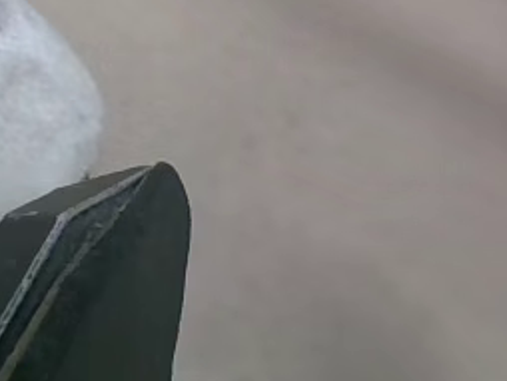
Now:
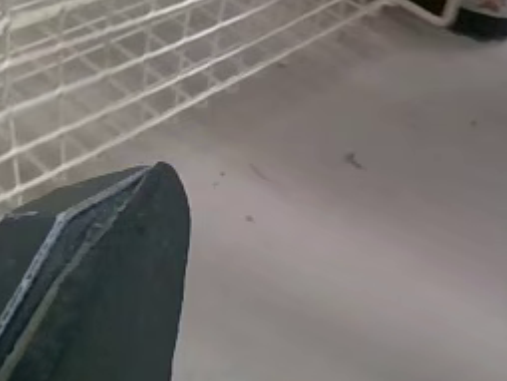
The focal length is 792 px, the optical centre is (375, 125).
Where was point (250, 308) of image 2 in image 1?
[359, 30]
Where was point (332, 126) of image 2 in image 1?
out of view
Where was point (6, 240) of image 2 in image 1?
on the gripper
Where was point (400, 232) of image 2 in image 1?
out of view
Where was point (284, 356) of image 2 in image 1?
[398, 76]
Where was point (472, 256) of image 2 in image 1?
out of view
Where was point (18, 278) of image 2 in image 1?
on the gripper
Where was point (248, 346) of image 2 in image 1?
[361, 64]
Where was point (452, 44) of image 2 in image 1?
out of view
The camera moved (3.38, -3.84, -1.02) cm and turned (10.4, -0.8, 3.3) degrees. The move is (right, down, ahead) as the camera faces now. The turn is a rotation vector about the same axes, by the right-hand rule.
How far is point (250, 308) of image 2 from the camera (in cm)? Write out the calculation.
Match in image 1: (359, 30)
Lens distortion: small
Without the rotation = (359, 30) rotated by (-10.4, 0.8, -3.3) degrees = (369, 175)
Disparity in y = 175 - 308 = -133 px
Pixels from centre = 175 - 125 = 50 px
Depth = (focal length × move down - pixels from centre × move ahead) / disparity = (792 × (-3.84) - 50 × (-1.02)) / (-133) = (-3041.28 - (-51)) / (-133) = -2990.28 / (-133) = 22.5 cm
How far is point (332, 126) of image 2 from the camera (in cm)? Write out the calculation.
Match in image 1: out of view, so can't triangulate
Depth ≈ 30.1 cm
